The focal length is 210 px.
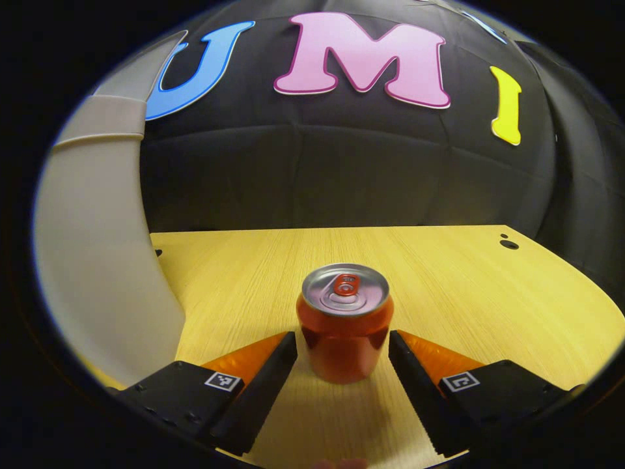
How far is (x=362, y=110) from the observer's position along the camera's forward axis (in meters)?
0.323

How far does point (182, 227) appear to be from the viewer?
47.8 centimetres

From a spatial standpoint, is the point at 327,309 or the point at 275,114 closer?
the point at 327,309

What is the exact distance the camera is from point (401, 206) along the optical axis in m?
0.452

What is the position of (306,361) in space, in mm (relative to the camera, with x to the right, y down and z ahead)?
(-12, 144, 175)

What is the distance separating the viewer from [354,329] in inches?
4.15

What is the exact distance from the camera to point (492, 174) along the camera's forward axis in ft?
1.222

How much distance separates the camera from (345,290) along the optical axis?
0.123 meters

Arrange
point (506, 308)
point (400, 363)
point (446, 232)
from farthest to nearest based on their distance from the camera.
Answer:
1. point (446, 232)
2. point (506, 308)
3. point (400, 363)

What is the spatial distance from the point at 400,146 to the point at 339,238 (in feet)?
0.850

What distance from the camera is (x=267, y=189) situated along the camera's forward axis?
0.427 m

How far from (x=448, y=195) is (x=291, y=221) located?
0.388 metres

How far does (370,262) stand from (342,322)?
0.856 ft

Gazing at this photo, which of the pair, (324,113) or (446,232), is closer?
(324,113)

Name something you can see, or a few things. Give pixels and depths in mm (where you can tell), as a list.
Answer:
- bin (97, 260)
- table (482, 293): 238 mm
- back wall (345, 169): 402 mm

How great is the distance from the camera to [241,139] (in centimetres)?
35.4

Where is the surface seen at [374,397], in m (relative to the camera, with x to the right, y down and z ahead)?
(0.048, 0.166, 0.126)

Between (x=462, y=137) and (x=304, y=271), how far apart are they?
470mm
